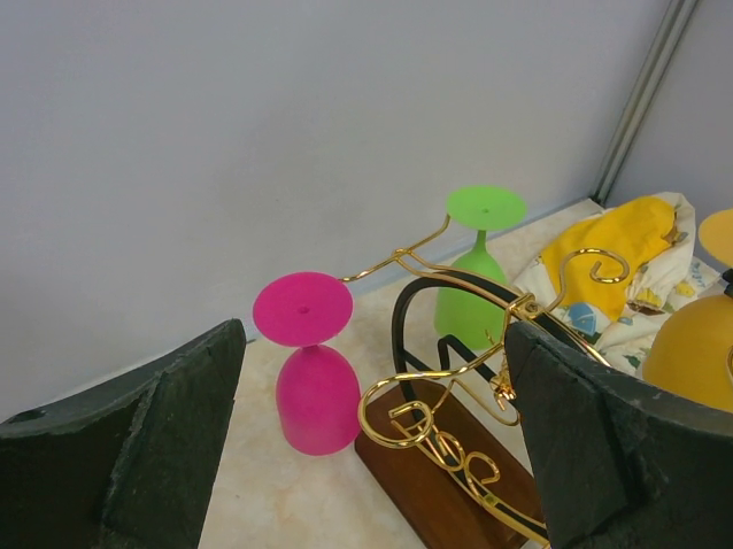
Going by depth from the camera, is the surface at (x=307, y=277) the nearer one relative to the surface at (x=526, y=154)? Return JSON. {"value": true}
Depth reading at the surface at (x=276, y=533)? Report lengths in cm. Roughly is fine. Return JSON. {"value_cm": 46}
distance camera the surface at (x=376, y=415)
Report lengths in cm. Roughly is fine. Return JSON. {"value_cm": 54}
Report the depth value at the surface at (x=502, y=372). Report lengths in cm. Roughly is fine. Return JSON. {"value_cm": 34}
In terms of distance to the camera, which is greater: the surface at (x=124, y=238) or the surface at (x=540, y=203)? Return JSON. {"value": "surface at (x=540, y=203)"}
